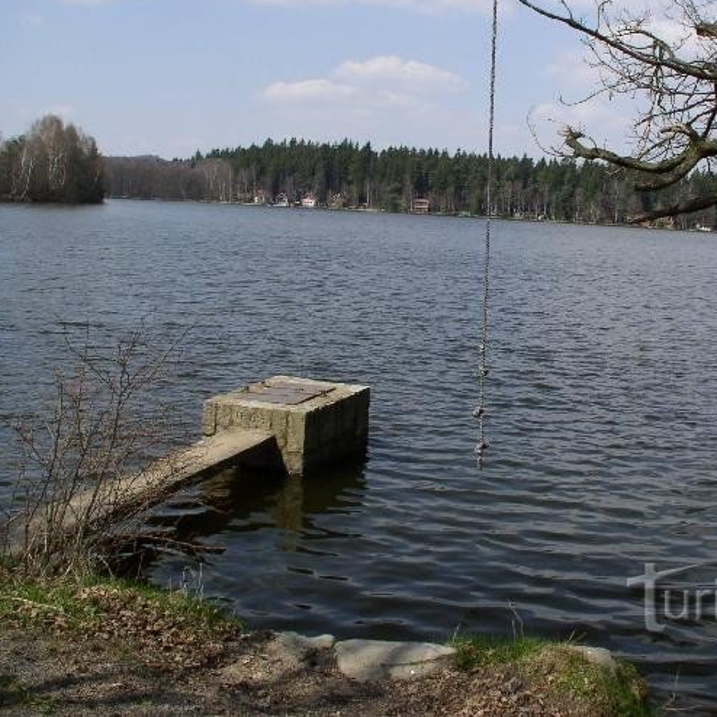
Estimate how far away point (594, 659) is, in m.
5.992
